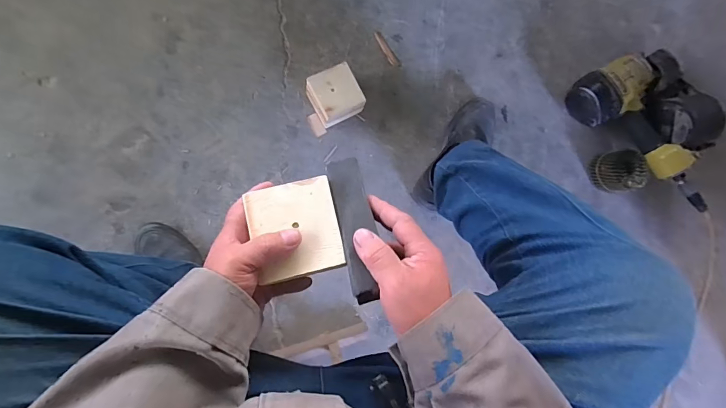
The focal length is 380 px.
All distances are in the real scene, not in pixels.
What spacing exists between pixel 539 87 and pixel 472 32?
0.679 feet

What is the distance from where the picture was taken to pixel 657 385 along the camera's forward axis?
0.377 meters

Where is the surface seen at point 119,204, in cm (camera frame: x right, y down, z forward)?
(-46.4, 0.0, 72.4)

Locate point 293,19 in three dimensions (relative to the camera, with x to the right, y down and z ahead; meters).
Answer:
(-0.151, -0.402, 0.827)

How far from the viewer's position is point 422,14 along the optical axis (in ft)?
2.899

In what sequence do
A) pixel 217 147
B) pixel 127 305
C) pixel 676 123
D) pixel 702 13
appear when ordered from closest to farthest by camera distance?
pixel 127 305
pixel 217 147
pixel 676 123
pixel 702 13

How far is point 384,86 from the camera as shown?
2.763 feet

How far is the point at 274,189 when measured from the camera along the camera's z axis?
0.377m

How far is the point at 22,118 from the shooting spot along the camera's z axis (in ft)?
2.408

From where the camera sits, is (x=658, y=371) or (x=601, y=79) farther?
(x=601, y=79)

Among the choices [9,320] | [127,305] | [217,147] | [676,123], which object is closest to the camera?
[9,320]

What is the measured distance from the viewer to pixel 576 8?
0.936m

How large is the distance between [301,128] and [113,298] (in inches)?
20.18

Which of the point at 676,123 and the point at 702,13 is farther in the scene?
the point at 702,13

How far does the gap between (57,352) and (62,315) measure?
0.092 feet

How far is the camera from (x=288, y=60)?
81.8cm

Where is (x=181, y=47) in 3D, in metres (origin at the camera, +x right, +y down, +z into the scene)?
(-0.376, -0.324, 0.786)

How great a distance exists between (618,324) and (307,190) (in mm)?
337

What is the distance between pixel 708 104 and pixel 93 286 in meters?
1.154

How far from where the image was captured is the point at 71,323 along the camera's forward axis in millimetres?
314

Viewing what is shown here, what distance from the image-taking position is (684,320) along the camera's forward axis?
0.374 m

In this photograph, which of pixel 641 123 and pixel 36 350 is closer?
pixel 36 350

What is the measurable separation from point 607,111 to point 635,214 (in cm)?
27.1
